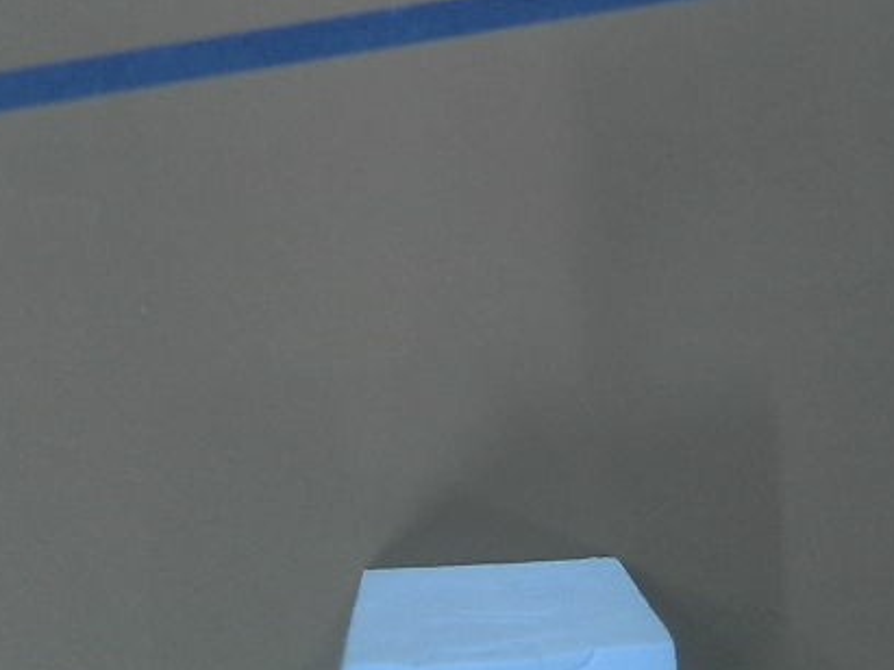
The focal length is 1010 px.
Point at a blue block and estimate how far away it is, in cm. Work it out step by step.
Position in the image: (483, 664)
Endpoints: (344, 661), (675, 661)
Apparent size = 675 - 344 = 331 px
True size ≈ 6.0 cm
Distance from the camera = focal length × true size / apparent size = 1010 × 6.0 / 331 = 18.3 cm
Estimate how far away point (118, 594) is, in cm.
24.2
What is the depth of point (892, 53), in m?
0.255
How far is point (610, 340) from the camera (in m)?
0.249
